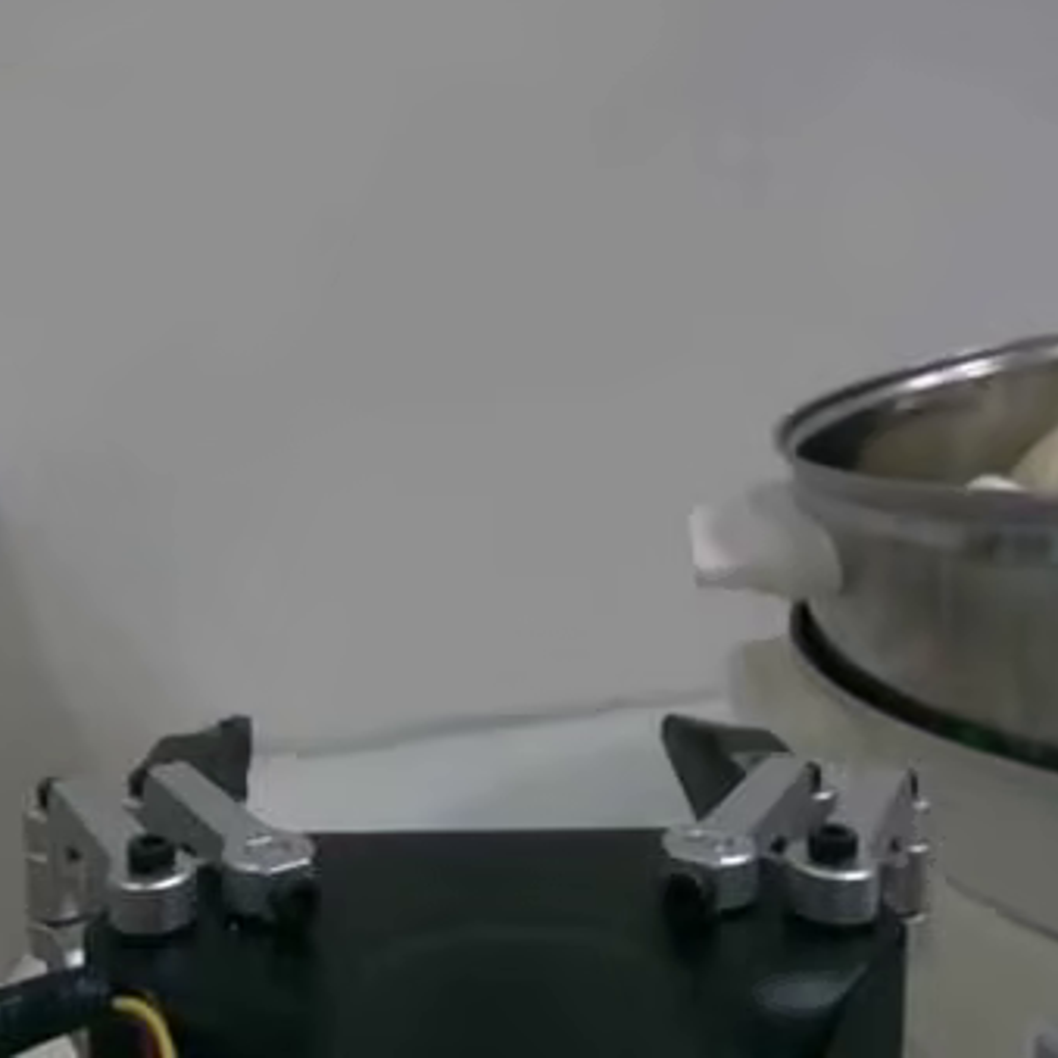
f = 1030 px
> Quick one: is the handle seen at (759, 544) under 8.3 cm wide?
Yep.
